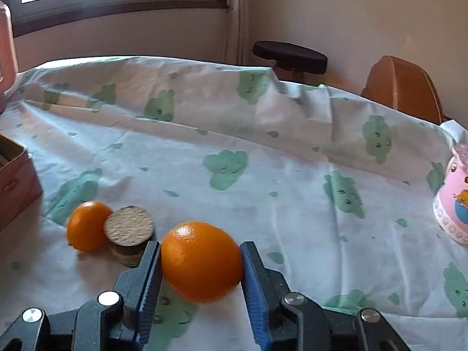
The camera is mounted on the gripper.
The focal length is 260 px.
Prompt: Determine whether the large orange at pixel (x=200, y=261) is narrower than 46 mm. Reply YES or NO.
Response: YES

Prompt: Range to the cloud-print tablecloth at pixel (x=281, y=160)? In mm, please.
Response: Its depth is about 275 mm.

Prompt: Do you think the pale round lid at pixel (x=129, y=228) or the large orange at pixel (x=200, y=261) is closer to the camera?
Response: The large orange, I think.

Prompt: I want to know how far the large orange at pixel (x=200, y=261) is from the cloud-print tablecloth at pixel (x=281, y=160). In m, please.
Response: My estimate is 0.203 m.

